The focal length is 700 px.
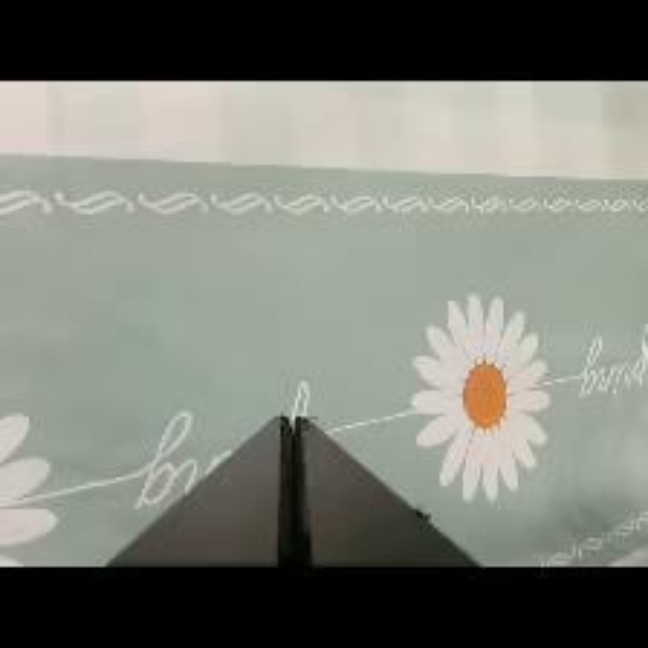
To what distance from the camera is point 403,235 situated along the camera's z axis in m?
0.393

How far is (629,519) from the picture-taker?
50.3 centimetres

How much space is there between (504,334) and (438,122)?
0.136 meters

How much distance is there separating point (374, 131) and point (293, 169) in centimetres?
6.1

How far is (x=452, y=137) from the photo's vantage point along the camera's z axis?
419mm

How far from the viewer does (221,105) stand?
0.331m

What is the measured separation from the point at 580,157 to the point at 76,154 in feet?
1.172

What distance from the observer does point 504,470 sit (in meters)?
0.431

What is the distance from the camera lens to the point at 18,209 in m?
0.277

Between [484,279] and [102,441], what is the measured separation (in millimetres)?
253

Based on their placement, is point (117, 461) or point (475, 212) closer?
point (117, 461)

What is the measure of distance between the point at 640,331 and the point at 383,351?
256 mm

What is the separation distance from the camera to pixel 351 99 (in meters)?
0.376

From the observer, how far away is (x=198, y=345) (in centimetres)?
31.8

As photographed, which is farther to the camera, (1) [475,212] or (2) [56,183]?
(1) [475,212]

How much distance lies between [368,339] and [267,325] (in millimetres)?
64

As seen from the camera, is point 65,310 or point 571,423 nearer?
point 65,310

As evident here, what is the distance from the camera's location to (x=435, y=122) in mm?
412

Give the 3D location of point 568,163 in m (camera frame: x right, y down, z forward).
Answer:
(0.185, -0.120, 0.483)

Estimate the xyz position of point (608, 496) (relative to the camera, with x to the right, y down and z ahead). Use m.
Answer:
(0.217, 0.114, 0.491)

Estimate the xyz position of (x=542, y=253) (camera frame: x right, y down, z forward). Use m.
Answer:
(0.160, -0.055, 0.463)
